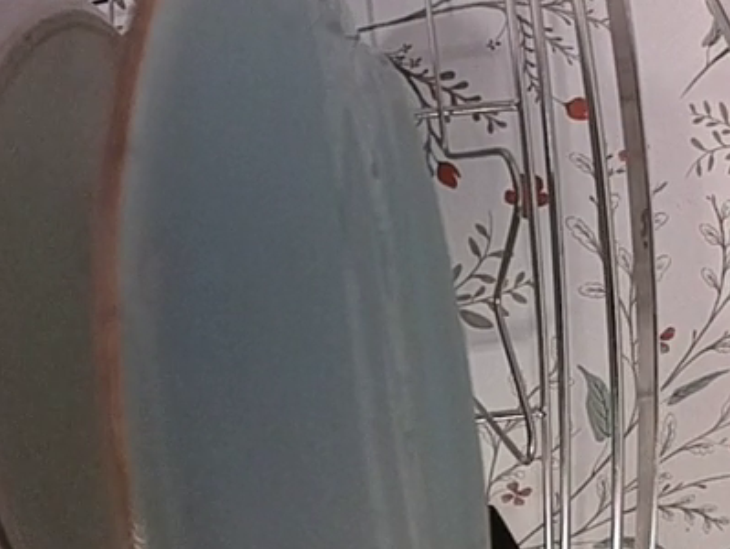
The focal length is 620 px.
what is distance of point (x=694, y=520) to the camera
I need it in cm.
24.1

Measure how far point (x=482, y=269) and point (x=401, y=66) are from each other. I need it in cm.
8.3

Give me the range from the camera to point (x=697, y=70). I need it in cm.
21.0

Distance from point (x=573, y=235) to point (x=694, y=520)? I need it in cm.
14.6

